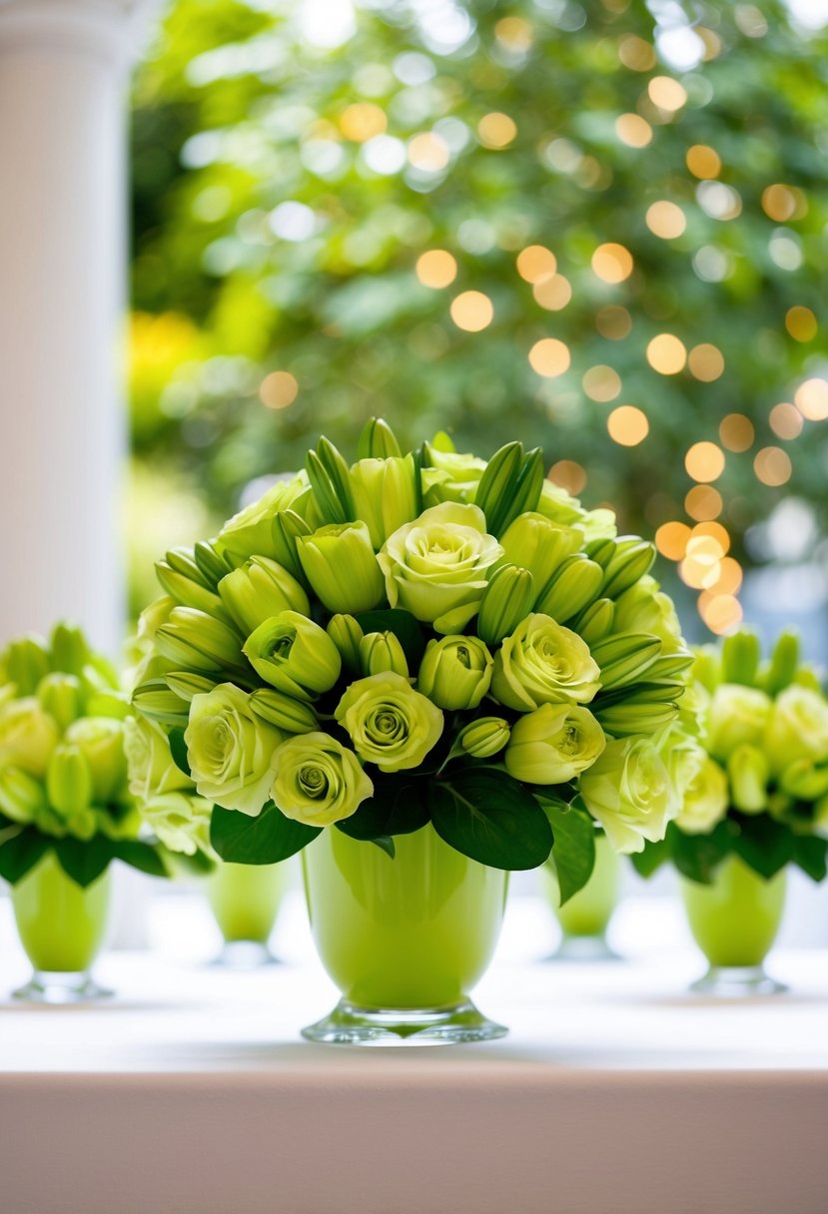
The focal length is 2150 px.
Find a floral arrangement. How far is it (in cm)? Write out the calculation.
Position in the image: (412, 668)
Edge pixels: (140, 663), (683, 673)
Size in the image = sqrt((683 - 140)^2 + (673 - 663)^2) = 543 px
True size: about 27.0 cm
Depth = focal length * true size / size in the image = 2150 * 27.0 / 543 = 106.9 cm
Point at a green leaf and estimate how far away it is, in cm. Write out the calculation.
Position in the image: (490, 819)
Edge pixels: (431, 785), (549, 853)
Size in the image = sqrt((549 - 431)^2 + (853 - 785)^2) = 136 px
True size: about 6.7 cm
Depth = focal length * true size / size in the image = 2150 * 6.7 / 136 = 105.9 cm
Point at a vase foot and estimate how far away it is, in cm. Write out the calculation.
Position in the image: (405, 1026)
Edge pixels: (303, 1030), (506, 1028)
Size in the image = sqrt((506 - 303)^2 + (1030 - 1028)^2) = 203 px
True size: about 10.5 cm
Depth = focal length * true size / size in the image = 2150 * 10.5 / 203 = 111.2 cm
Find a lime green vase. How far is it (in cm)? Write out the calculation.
Position in the image: (402, 938)
Edge pixels: (373, 844), (428, 1043)
Size in the image = sqrt((428 - 373)^2 + (1043 - 844)^2) = 206 px
True size: about 10.6 cm
Depth = focal length * true size / size in the image = 2150 * 10.6 / 206 = 110.6 cm
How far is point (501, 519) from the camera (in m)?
1.100
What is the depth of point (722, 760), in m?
1.283
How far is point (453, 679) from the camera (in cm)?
104.2
